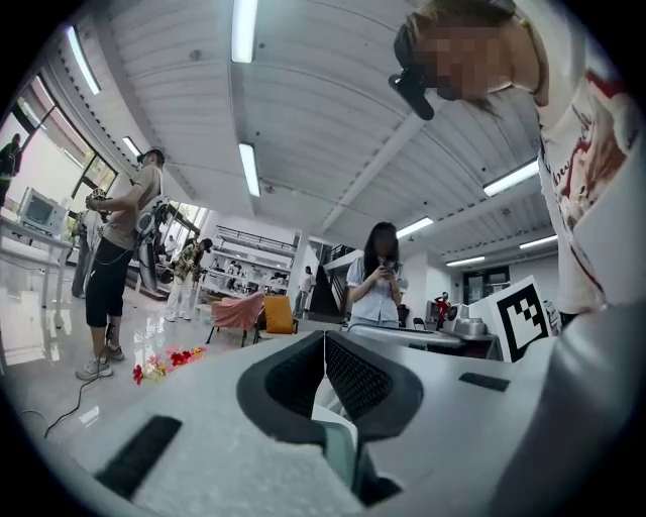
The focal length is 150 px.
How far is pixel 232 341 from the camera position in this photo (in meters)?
2.111

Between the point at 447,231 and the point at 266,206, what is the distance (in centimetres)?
460.8

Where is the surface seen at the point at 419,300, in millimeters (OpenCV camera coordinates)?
(2933, 1300, 4141)

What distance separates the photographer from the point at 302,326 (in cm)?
399.1

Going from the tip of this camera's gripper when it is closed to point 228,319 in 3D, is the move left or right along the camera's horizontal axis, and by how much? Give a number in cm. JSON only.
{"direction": "left", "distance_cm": 133.0}

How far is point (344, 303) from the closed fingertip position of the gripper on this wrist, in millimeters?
6416

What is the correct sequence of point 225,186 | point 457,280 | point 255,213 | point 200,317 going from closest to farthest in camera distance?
point 200,317
point 225,186
point 255,213
point 457,280

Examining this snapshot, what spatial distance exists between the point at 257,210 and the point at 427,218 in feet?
13.286

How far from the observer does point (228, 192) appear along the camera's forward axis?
3243mm

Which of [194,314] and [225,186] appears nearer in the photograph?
[194,314]

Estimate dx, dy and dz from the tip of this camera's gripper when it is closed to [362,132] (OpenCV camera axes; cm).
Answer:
(48.2, -160.6, 144.5)

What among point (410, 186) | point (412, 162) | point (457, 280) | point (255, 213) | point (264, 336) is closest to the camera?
point (264, 336)

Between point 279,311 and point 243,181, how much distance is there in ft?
8.926

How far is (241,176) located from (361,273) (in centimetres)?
302.5

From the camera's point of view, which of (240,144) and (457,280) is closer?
(240,144)

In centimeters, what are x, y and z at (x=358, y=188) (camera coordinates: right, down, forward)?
(57.8, -113.4, 233.0)

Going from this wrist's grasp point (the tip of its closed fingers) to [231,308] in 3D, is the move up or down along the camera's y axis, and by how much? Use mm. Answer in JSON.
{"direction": "down", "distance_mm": 646}

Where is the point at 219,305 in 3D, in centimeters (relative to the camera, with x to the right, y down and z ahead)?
(-142.3, 65.4, 182.0)

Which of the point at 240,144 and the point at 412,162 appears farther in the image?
the point at 412,162

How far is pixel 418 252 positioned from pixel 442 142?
3872 mm

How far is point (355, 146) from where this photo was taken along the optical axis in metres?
1.780

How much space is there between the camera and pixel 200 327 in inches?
88.18

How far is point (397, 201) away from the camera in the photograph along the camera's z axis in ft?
8.709

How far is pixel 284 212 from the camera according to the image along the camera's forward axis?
3934 mm

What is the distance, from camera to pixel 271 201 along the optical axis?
348.1cm

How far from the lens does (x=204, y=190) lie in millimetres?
3201

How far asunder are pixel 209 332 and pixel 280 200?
3089mm
